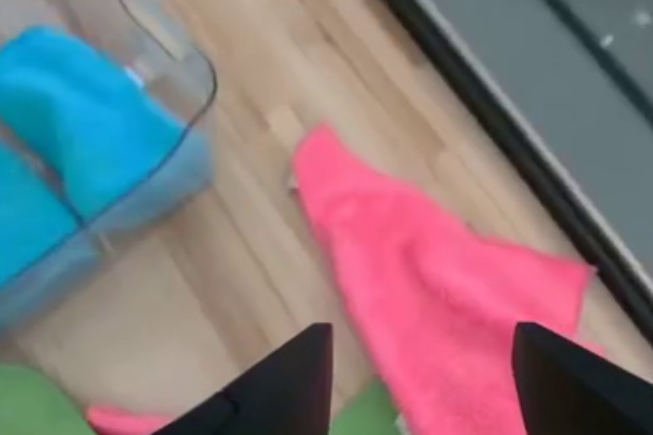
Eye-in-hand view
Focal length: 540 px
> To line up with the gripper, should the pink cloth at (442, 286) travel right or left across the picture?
left
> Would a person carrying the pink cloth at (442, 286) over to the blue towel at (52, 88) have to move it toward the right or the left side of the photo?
left
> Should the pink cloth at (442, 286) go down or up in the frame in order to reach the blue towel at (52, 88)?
up
